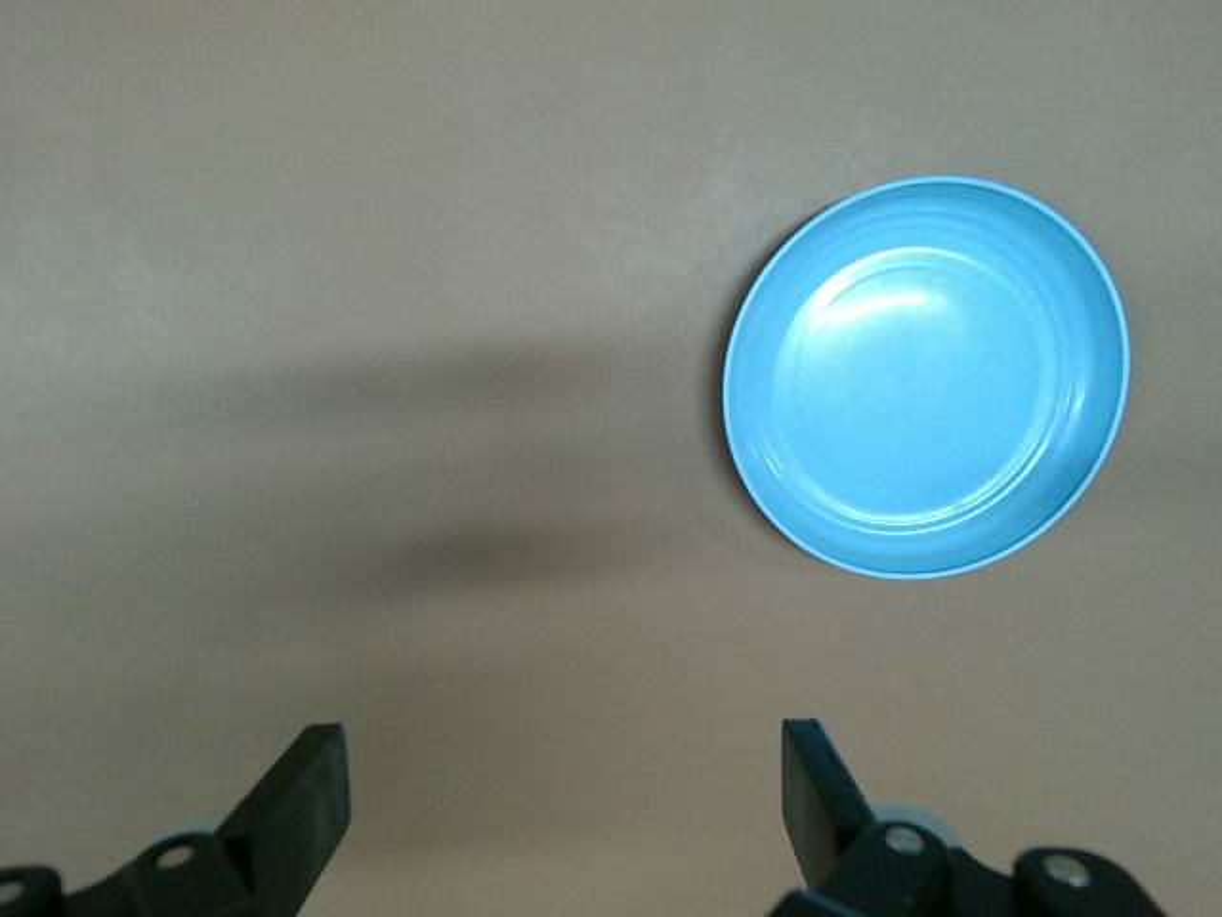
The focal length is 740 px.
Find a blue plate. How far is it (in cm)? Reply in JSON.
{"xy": [927, 362], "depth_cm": 37.5}
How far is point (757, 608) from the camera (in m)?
0.411
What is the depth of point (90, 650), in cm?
42.4
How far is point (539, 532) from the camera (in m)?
0.404
